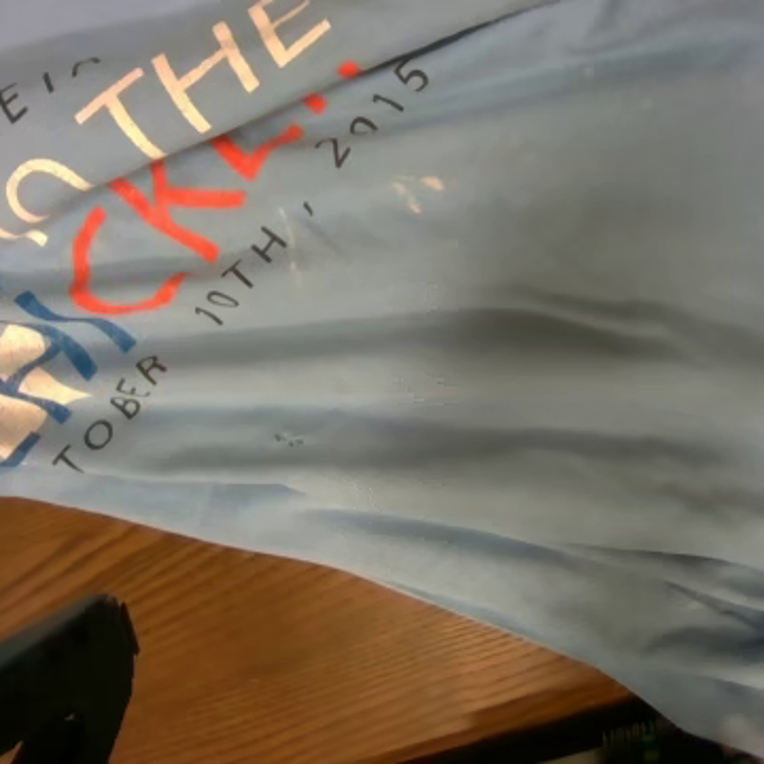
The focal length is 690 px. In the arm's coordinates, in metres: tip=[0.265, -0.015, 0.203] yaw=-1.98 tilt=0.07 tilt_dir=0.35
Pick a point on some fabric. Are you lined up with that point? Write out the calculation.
Fabric: at (578, 310)
Going straight down, the gripper lands at: (479, 276)
Offset right in the picture ≈ 0.042 m
Offset up in the picture ≈ -0.014 m
Picture right, in the arm's axes = (cos(yaw), sin(yaw)) = (cos(-1.98), sin(-1.98)) = (-0.398, -0.917)
Picture up, in the arm's axes = (-sin(yaw), cos(yaw)) = (0.917, -0.398)
Move = offset right * picture right + offset up * picture up = 0.042 * (-0.398, -0.917) + (-0.014) * (0.917, -0.398) = (-0.030, -0.033) m
Goal = tip + move = (0.265, -0.015) + (-0.030, -0.033) = (0.235, -0.048) m
Distance to move = sqrt((-0.030)^2 + (-0.033)^2) = 0.045 m
Lined up (within 0.02 m)? 0.045 >= 0.02, so no
